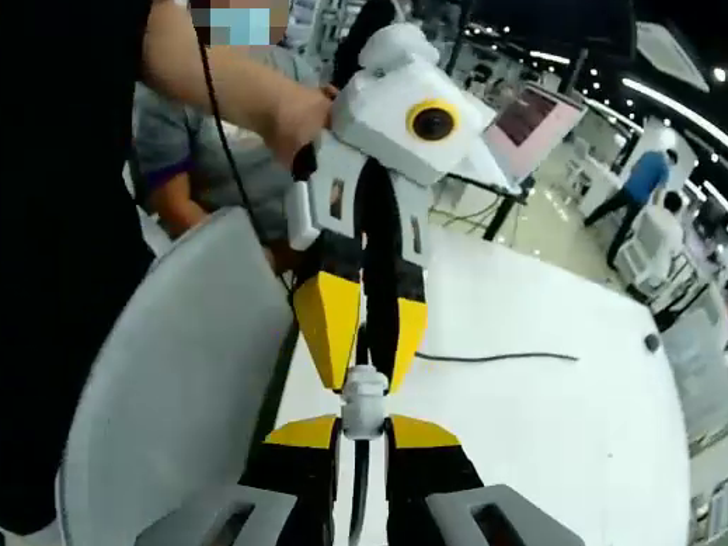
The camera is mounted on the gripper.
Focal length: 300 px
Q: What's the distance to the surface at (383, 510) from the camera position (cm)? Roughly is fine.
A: 25
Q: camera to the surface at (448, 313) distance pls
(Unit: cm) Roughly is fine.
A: 48
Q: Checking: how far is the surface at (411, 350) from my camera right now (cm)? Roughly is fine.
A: 14
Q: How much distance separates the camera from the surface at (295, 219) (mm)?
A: 131
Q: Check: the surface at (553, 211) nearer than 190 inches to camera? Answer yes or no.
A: yes
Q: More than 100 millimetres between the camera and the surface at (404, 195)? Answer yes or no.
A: yes
